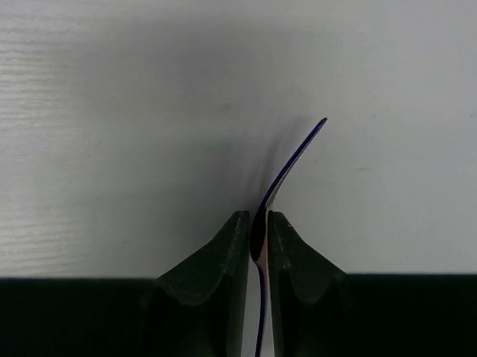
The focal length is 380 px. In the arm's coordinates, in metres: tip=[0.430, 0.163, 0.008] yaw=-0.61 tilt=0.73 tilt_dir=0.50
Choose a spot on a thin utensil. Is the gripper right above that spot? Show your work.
Thin utensil: pixel (290, 161)
Going straight down, the gripper lands at: (255, 217)
Offset right in the image ≈ 0.017 m
Offset up in the image ≈ 0.021 m
Image right, in the arm's axes = (cos(yaw), sin(yaw)) = (cos(-0.61), sin(-0.61)) = (0.820, -0.573)
Image up, in the arm's axes = (-sin(yaw), cos(yaw)) = (0.573, 0.820)
Move = offset right × image right + offset up × image up = 0.017 × (0.820, -0.573) + 0.021 × (0.573, 0.820) = (0.026, 0.007) m
Target = tip + move = (0.430, 0.163) + (0.026, 0.007) = (0.456, 0.170) m
Length of the move = √(0.026² + 0.007²) = 0.027 m
Lined up (within 0.02 m)? 0.027 ≥ 0.02, so no
